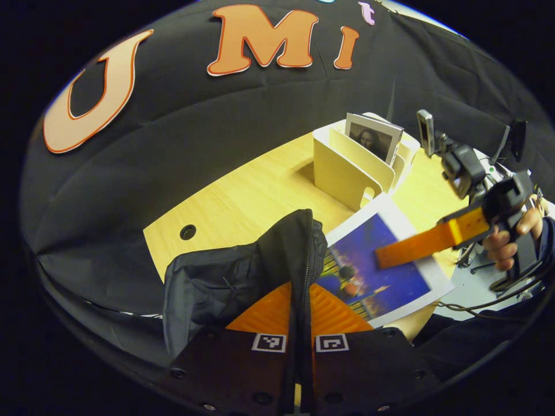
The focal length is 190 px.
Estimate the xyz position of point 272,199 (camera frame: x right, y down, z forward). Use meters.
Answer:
(-0.017, -0.030, 0.573)

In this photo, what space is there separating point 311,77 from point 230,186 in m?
0.572

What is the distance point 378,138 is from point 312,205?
0.971ft

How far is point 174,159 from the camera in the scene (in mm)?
469

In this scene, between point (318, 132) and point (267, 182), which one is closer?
point (318, 132)

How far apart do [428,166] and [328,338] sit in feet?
3.040

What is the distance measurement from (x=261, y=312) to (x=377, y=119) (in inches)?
20.90

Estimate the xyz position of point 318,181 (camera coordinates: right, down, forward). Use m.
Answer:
(0.129, -0.097, 0.564)

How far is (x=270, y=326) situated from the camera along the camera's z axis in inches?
3.16

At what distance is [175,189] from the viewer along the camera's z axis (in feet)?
1.797

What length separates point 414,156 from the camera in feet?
1.603

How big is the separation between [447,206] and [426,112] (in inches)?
19.69

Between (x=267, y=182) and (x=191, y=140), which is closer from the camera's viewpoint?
(x=191, y=140)

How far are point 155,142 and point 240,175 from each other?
0.344 m

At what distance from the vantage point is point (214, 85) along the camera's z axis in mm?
366

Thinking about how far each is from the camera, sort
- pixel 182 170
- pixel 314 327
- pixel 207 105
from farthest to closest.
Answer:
1. pixel 182 170
2. pixel 207 105
3. pixel 314 327

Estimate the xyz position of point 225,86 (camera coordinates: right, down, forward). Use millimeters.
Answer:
(-151, -377, 389)

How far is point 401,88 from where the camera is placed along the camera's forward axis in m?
0.722

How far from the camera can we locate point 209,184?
2.110ft

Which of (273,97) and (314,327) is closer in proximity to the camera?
(314,327)

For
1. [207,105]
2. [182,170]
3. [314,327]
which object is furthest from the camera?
[182,170]

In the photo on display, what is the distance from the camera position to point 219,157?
1.928ft

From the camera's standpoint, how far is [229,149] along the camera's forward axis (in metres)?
0.590
